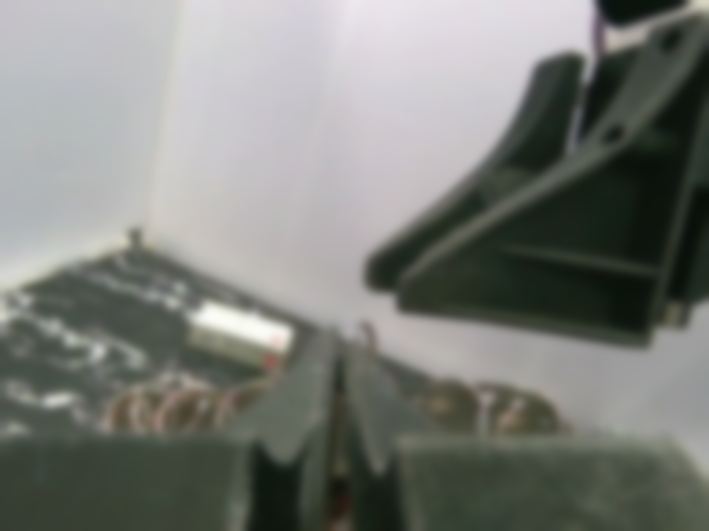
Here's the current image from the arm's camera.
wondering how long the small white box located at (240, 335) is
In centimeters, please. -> approximately 11.7 centimeters
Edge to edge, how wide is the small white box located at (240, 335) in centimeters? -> approximately 5.6 centimeters
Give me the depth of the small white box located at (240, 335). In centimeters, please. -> approximately 57.6 centimeters
